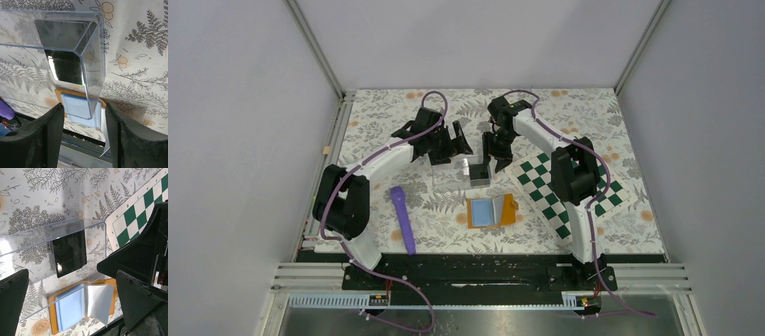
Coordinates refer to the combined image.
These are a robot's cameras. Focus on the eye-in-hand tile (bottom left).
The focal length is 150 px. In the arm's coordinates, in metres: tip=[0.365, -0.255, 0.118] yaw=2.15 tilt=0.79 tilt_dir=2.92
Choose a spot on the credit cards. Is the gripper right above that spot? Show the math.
Credit cards: at (69, 253)
Going straight down, the gripper lands at: (31, 246)
Offset right in the image ~ 0.056 m
Offset up in the image ~ -0.018 m
Image right, in the arm's axes = (cos(yaw), sin(yaw)) = (cos(2.15), sin(2.15)) = (-0.547, 0.837)
Image up, in the arm's axes = (-sin(yaw), cos(yaw)) = (-0.837, -0.547)
Move = offset right * image right + offset up * image up = 0.056 * (-0.547, 0.837) + (-0.018) * (-0.837, -0.547) = (-0.016, 0.057) m
Target = tip + move = (0.365, -0.255) + (-0.016, 0.057) = (0.349, -0.198) m
Distance to move = sqrt((-0.016)**2 + 0.057**2) = 0.059 m
Lined up (within 0.02 m)? 0.059 >= 0.02, so no
